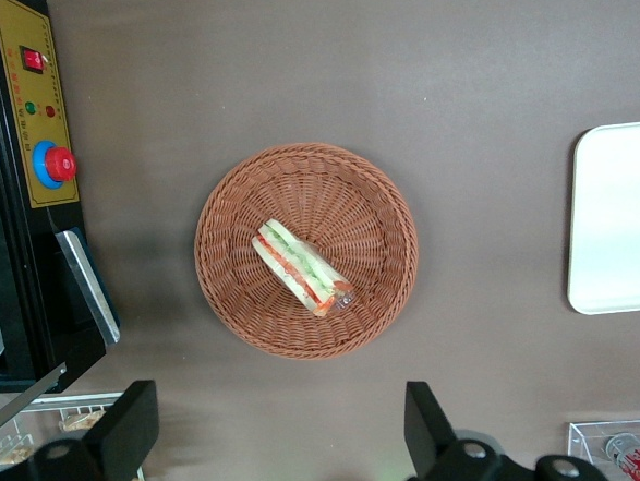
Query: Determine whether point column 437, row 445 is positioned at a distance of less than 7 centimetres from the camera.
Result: no
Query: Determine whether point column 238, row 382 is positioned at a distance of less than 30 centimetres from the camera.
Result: no
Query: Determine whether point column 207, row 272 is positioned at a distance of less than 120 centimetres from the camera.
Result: yes
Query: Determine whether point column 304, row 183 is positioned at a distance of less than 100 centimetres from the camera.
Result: yes
